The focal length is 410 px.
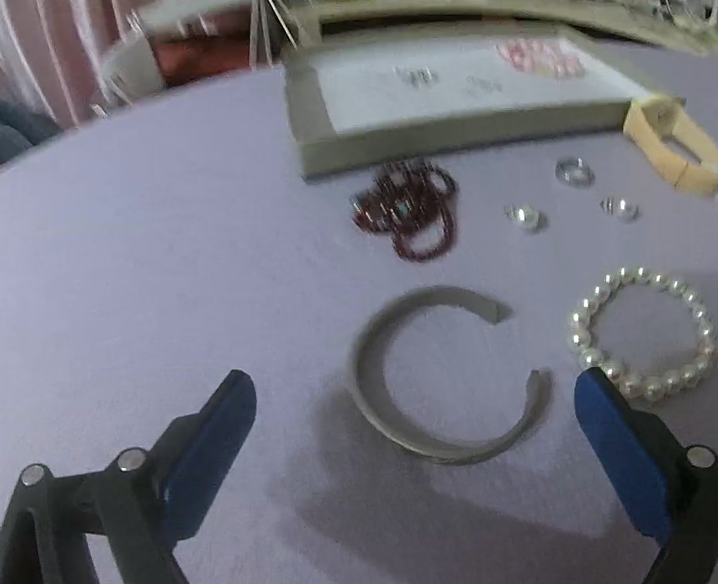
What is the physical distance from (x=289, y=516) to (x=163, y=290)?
121mm

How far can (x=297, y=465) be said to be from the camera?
125 millimetres

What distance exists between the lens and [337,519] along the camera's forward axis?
0.112 meters

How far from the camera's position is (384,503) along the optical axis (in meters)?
0.114

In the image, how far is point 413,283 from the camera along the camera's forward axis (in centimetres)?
16.6

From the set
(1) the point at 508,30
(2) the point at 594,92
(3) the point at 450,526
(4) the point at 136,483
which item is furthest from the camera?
(1) the point at 508,30

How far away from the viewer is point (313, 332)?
0.515 feet

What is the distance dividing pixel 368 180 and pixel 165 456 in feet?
0.571

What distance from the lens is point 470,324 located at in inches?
5.92

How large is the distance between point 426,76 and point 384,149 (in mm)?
137

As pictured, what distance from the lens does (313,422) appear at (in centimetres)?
13.4

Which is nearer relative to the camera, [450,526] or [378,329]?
[450,526]

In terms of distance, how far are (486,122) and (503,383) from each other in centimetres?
15.0

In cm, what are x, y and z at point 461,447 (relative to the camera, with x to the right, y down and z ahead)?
(3.2, 5.1, 12.1)

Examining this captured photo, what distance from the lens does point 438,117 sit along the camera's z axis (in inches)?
7.85

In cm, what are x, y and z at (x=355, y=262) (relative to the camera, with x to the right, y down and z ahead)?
(-0.1, -1.3, 17.7)

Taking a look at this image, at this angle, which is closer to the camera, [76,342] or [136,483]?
[136,483]

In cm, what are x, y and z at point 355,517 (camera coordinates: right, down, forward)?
(-0.3, 7.0, 11.2)

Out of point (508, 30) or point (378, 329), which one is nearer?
point (378, 329)

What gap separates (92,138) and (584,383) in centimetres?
44.2

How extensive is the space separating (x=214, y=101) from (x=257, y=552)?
34.1cm

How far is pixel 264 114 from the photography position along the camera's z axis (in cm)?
28.4

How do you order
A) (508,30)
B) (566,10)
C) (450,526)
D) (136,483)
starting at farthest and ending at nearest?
1. (566,10)
2. (508,30)
3. (450,526)
4. (136,483)
